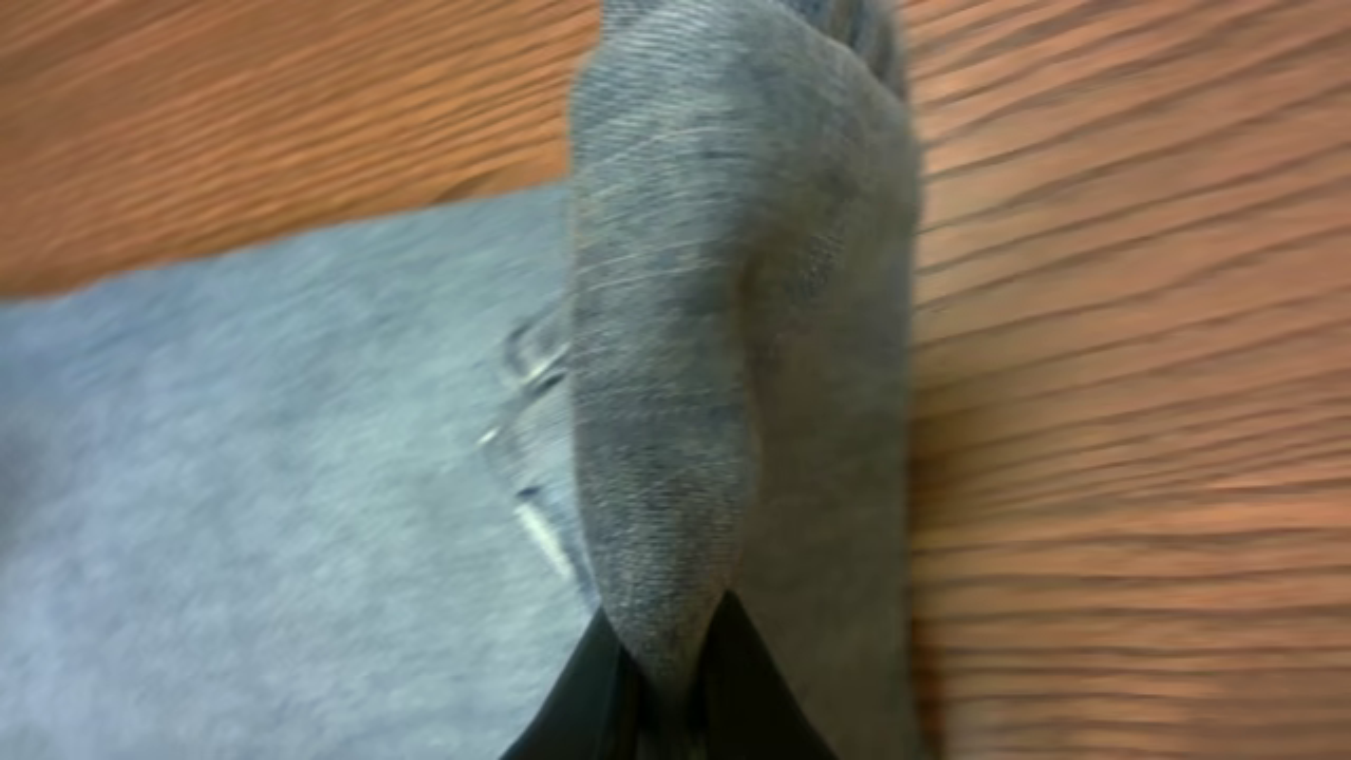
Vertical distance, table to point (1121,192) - 0 millimetres.
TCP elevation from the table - 93 millimetres.
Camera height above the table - 183 millimetres.
